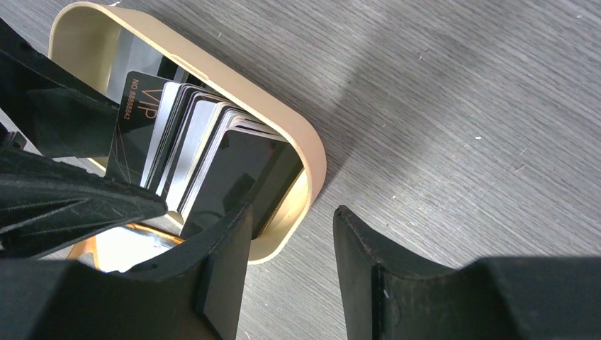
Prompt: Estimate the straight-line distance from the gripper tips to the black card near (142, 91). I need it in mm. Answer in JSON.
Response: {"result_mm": 102}

